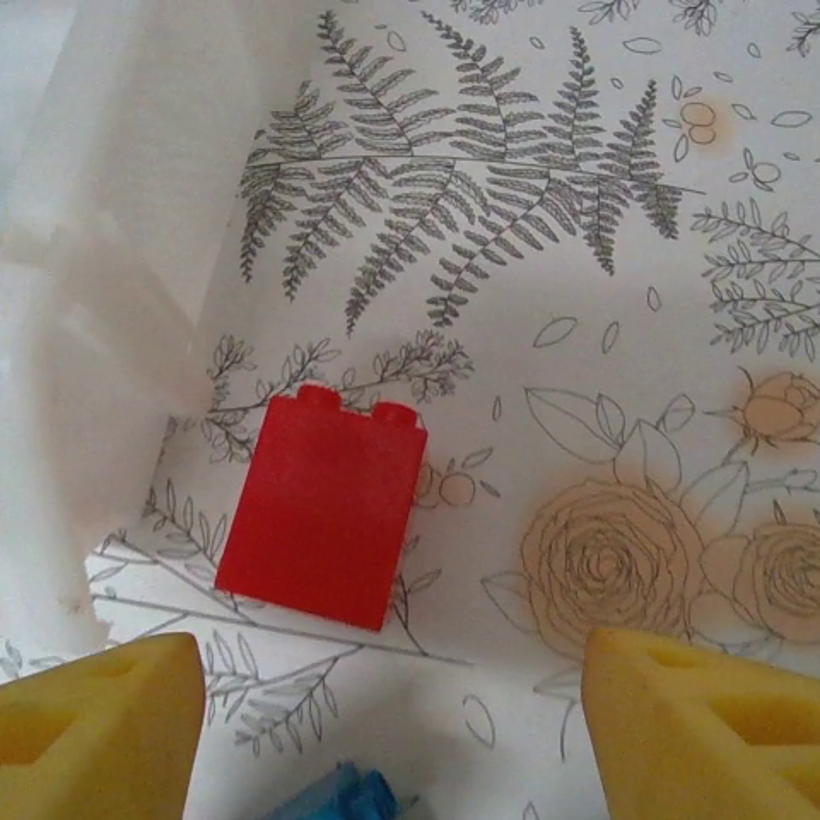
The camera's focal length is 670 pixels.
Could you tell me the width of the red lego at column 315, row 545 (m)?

0.031 meters

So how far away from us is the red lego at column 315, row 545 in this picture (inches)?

4.8 inches

